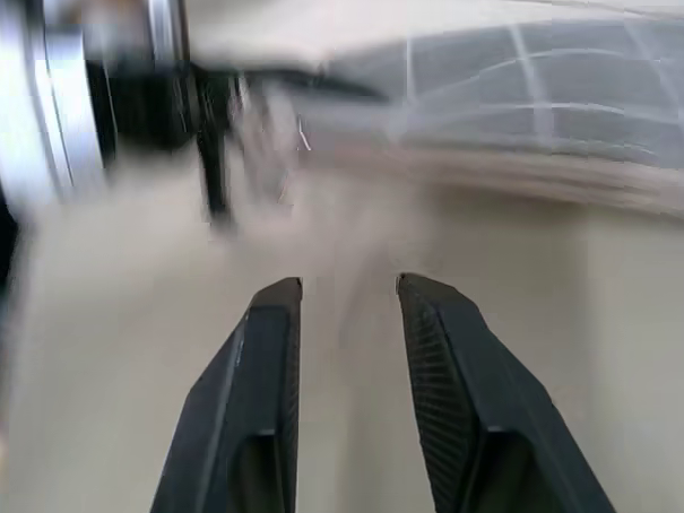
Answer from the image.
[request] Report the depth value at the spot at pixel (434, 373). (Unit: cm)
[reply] 7.0 centimeters
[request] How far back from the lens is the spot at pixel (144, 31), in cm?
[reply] 15.2 centimeters
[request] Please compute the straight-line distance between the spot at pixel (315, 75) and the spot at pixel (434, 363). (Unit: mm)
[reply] 131 millimeters
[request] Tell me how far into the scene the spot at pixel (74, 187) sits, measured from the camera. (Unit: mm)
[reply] 129 millimeters
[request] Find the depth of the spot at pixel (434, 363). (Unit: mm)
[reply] 71 millimeters
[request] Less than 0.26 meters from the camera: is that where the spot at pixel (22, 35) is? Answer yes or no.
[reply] Yes
